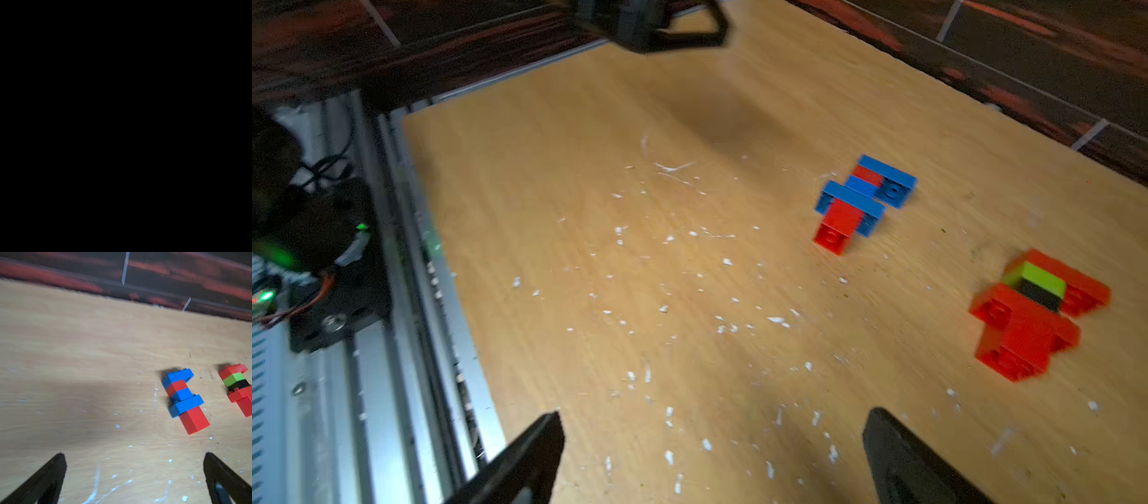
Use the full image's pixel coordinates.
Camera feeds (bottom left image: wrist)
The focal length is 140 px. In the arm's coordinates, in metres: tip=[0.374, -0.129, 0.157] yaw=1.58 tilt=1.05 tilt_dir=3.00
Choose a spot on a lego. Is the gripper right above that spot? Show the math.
Lego: at (185, 403)
Going straight down, the gripper lands at: (106, 467)
Gap right in the picture ≈ 0.140 m
Gap up in the picture ≈ 0.103 m
Picture right, in the arm's axes = (cos(yaw), sin(yaw)) = (cos(1.58), sin(1.58)) = (-0.009, 1.000)
Picture up, in the arm's axes = (-sin(yaw), cos(yaw)) = (-1.000, -0.009)
Move = gap right · picture right + gap up · picture up = 0.140 · (-0.009, 1.000) + 0.103 · (-1.000, -0.009) = (-0.104, 0.139) m
Goal = tip + move = (0.374, -0.129) + (-0.104, 0.139) = (0.270, 0.010) m
Length of the move = √((-0.104)² + 0.139²) = 0.174 m
Lined up (within 0.02 m)? 0.174 ≥ 0.02, so no
